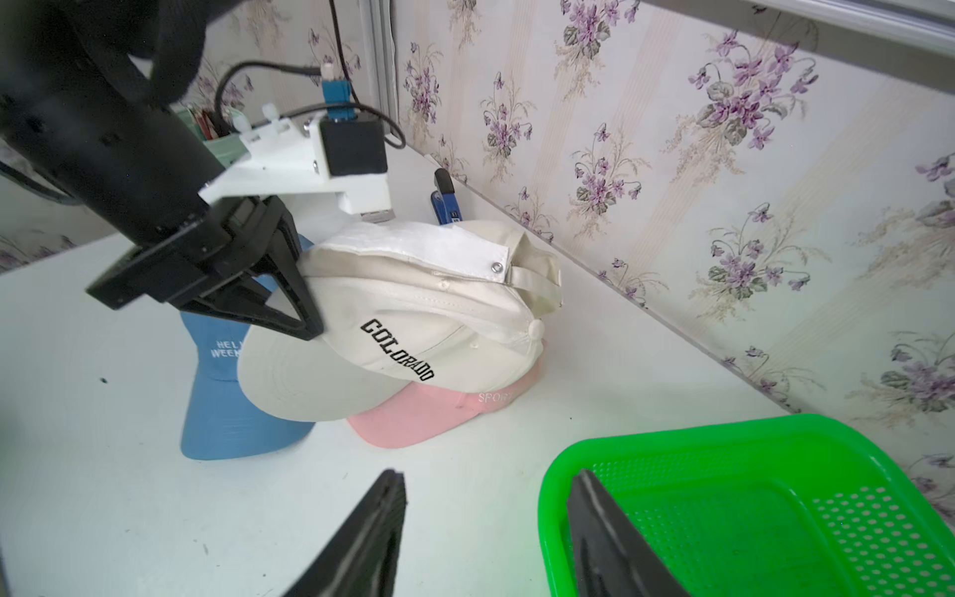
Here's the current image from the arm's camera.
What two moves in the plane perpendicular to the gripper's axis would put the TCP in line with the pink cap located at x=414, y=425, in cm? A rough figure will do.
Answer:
The alignment correction needed for the pink cap located at x=414, y=425 in the gripper's own frame is 8 cm to the left and 21 cm down.
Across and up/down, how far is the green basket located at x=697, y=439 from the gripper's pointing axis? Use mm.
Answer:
Go 210 mm to the right and 175 mm down.
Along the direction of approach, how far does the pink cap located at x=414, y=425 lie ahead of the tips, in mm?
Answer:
220 mm or so.
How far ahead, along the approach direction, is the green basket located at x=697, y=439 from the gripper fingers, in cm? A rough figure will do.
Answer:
Approximately 17 cm.
